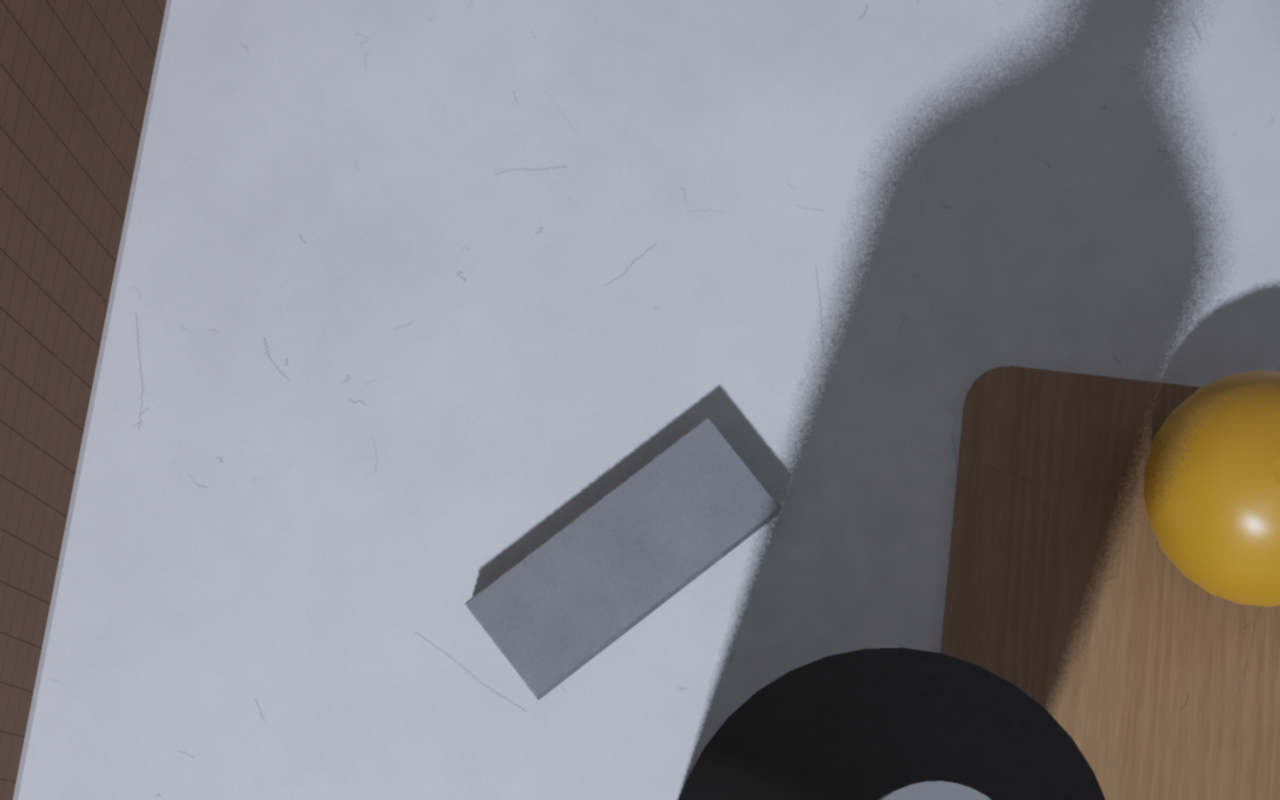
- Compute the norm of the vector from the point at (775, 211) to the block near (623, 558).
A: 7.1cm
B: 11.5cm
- B
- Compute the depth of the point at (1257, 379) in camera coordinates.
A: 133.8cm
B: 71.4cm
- B
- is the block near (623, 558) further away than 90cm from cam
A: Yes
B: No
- B
